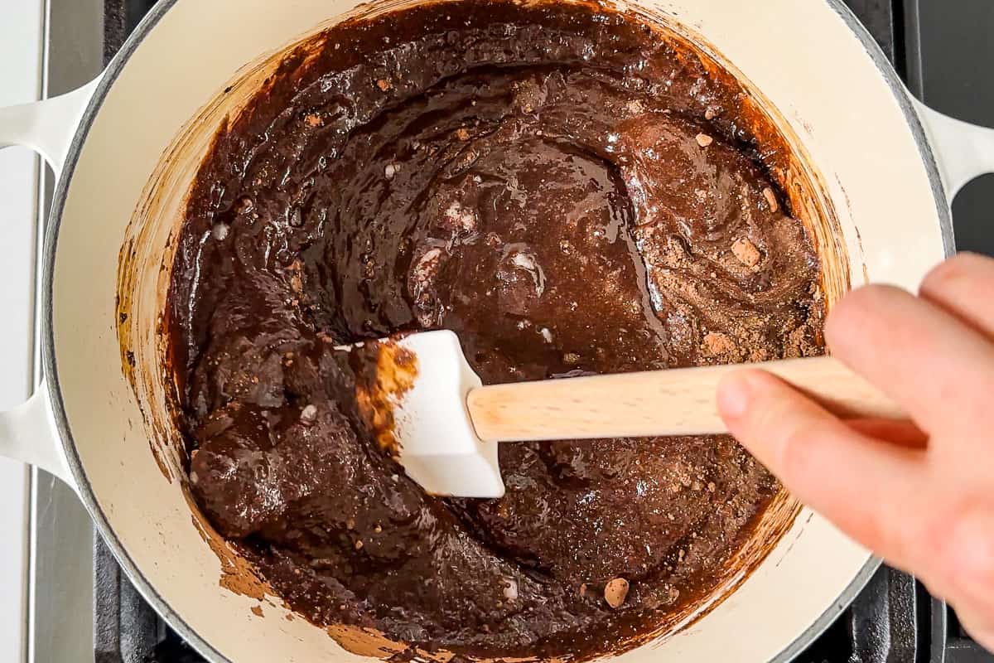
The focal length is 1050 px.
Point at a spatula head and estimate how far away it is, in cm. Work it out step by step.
Location: (442, 423)
Opposite edges: (422, 333), (460, 496)
Apparent size = sqrt((460 - 422)^2 + (496 - 333)^2) = 167 px
Real size ≈ 5.4 cm
Depth = focal length * real size / apparent size = 1050 * 5.4 / 167 = 34.0 cm
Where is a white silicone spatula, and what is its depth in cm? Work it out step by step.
Location: (571, 410)
Opposite edges: (396, 423), (893, 403)
Apparent size = sqrt((893 - 396)^2 + (423 - 403)^2) = 497 px
Real size ≈ 14.5 cm
Depth = focal length * real size / apparent size = 1050 * 14.5 / 497 = 30.6 cm
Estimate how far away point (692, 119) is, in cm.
38.0
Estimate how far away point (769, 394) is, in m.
0.224
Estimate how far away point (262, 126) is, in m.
0.369
